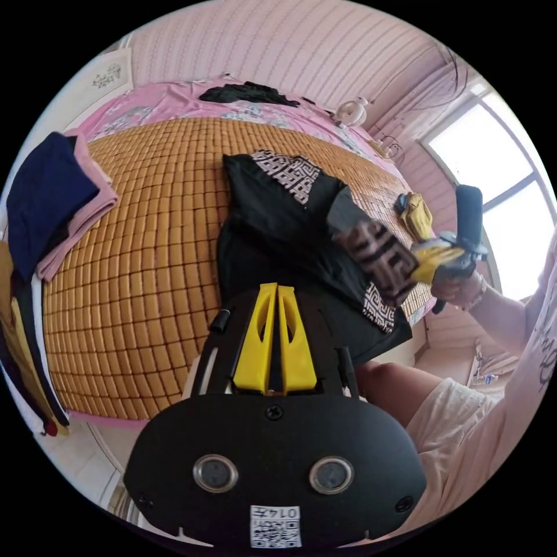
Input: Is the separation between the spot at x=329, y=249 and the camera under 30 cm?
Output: No
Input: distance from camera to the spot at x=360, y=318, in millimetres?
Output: 487 mm
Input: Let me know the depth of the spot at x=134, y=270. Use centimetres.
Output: 28 cm
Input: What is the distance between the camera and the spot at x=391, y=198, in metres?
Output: 0.91 m
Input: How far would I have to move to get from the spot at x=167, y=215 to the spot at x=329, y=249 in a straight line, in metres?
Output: 0.48 m
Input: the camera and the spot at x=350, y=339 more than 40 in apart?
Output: No
